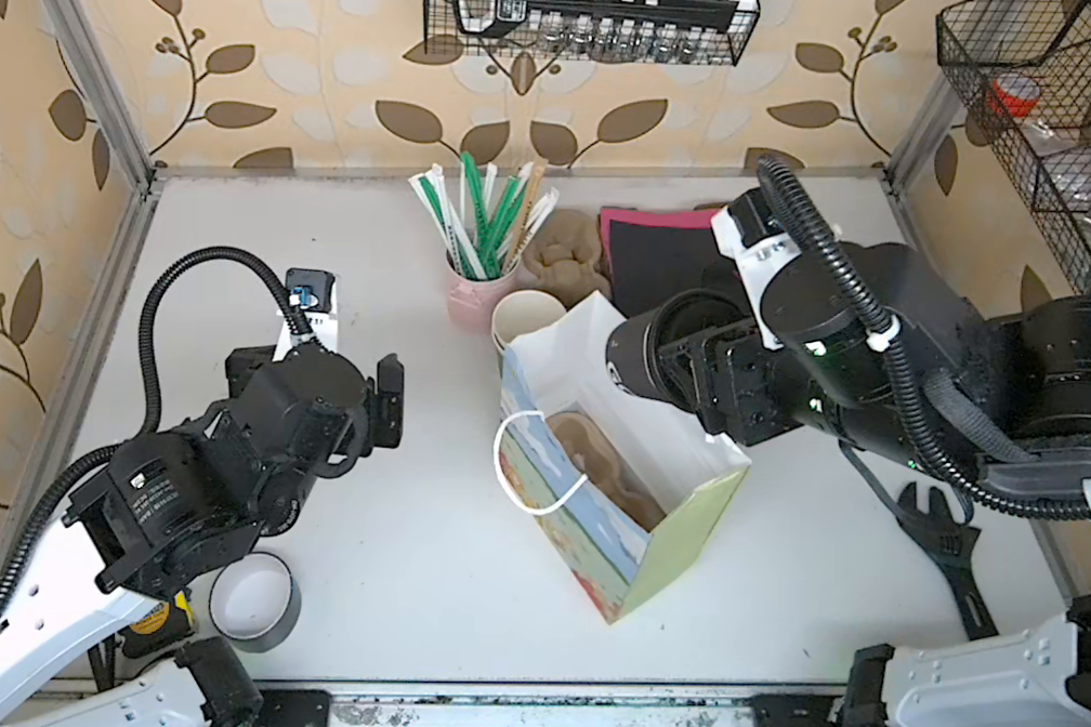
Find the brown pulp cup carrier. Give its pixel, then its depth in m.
(593, 452), 0.906 m
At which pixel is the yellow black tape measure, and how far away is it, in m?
(158, 626), 0.795 m
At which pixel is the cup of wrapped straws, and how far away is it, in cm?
(482, 221), 99.1 cm
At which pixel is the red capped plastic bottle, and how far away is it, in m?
(1012, 93), 0.889 m
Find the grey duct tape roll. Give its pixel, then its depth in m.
(254, 600), 0.841 m
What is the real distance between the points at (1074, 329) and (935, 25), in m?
0.655
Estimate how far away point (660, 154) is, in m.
1.235
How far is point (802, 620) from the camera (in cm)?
83.7
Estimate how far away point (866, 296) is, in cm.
34.3
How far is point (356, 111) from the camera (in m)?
1.174
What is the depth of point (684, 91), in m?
1.156
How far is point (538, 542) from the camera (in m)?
0.877
